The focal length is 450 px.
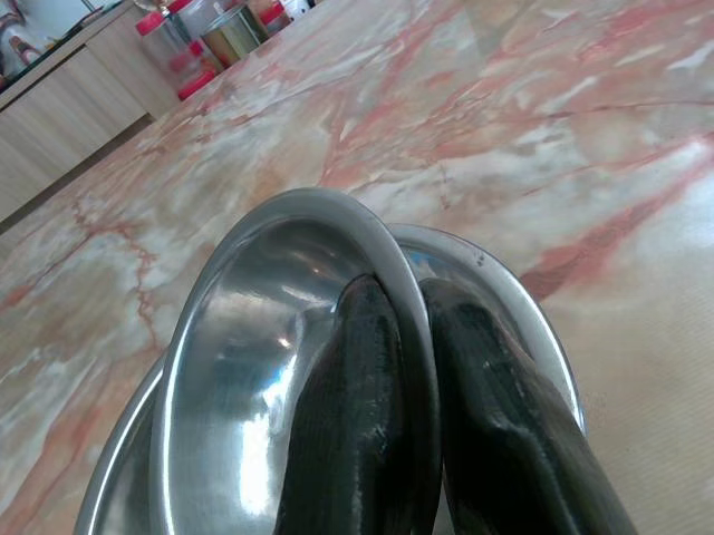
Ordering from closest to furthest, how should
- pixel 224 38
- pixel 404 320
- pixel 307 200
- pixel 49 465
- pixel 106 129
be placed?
1. pixel 404 320
2. pixel 307 200
3. pixel 49 465
4. pixel 106 129
5. pixel 224 38

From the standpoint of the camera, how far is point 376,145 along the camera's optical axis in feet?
1.060

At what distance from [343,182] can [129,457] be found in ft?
0.682

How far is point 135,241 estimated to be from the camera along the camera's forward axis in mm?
444

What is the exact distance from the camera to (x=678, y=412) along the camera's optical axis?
0.130 meters

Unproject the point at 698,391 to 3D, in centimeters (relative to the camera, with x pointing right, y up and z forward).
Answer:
(10.1, -3.7, 13.1)

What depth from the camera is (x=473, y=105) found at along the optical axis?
0.295 metres

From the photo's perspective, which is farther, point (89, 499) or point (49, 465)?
point (49, 465)

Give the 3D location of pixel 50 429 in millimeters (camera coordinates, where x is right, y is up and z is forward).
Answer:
(-202, -109, 296)

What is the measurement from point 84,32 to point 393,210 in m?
0.849

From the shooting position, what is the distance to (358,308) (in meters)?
0.075

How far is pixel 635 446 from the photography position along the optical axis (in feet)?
0.426

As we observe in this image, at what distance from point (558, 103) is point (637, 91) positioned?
39mm

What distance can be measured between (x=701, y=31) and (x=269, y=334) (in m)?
0.267

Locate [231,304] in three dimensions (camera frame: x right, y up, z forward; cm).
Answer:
(-4.5, -1.5, 16.2)

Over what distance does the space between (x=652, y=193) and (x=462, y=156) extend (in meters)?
0.106

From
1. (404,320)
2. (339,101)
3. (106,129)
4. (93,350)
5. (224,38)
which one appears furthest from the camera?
(224,38)

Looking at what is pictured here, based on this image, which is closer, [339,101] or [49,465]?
[49,465]

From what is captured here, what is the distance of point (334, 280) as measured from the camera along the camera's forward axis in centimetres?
14.2

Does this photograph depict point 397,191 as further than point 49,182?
No

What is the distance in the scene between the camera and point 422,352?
2.86 inches

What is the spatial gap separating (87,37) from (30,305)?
593 mm

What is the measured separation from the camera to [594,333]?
0.158m
